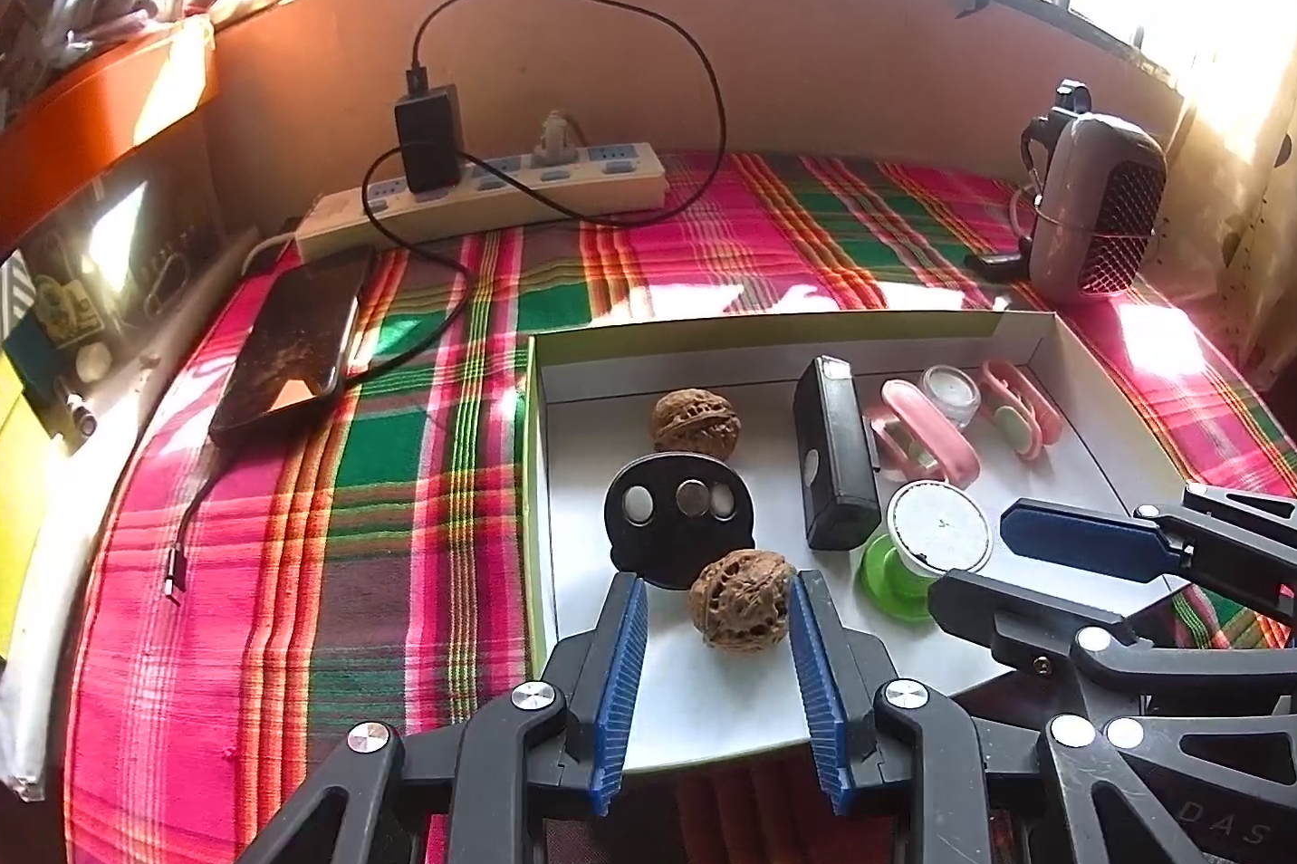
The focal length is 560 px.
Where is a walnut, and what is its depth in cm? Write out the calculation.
Location: (687, 421)
Endpoints: (651, 417), (740, 428)
Span in the image = √((740 − 651)² + (428 − 417)²) = 90 px
Real span ≈ 3.0 cm
Distance from the camera = focal length × real span / span in the image = 560 × 3.0 / 90 = 18.7 cm
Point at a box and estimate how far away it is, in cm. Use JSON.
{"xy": [707, 703], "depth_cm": 14.3}
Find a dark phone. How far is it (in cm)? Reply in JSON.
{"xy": [285, 376], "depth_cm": 20.0}
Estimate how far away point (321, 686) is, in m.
0.130
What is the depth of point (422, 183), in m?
0.300
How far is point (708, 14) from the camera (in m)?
0.346
